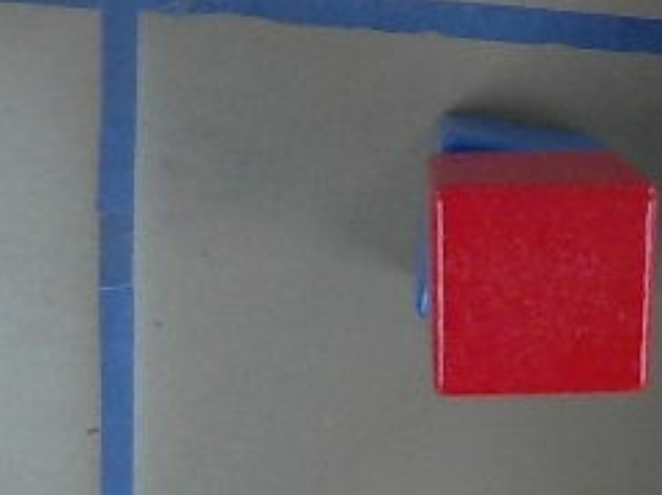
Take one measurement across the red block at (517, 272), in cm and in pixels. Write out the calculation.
Real size ≈ 4.8 cm
Edge pixels: (433, 272), (652, 272)
Size in pixels = 652 − 433 = 219 px
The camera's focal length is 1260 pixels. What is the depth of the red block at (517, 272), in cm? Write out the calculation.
Distance from the camera = focal length × real size / size in pixels = 1260 × 4.8 / 219 = 27.6 cm
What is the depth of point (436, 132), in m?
0.366
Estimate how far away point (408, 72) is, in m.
0.361
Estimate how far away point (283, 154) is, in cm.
36.7
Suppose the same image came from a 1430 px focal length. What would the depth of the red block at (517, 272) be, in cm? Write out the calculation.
Distance from the camera = focal length × real size / size in pixels = 1430 × 4.8 / 219 = 31.3 cm
